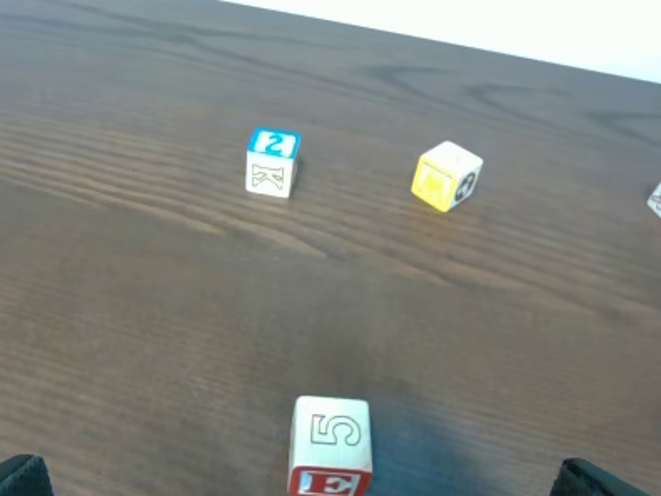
In which direction, left or right, would the yellow block @ (434,184) travel across the frame if it were brought toward the middle?
Answer:
left
If rows were numbered upward starting from the bottom edge, which of the cube @ (331,460) or the yellow block @ (434,184) would be in a higher-numbered row?
Answer:
the yellow block
Once the picture is given a quarter turn to the right, is the cube @ (331,460) positioned lower or higher than the yellow block @ (434,184)?
Answer:
higher
Cropping in from just one edge, from which edge, bottom or top, would the yellow block @ (434,184) survive longer than the cube @ (331,460)?
Answer:
bottom
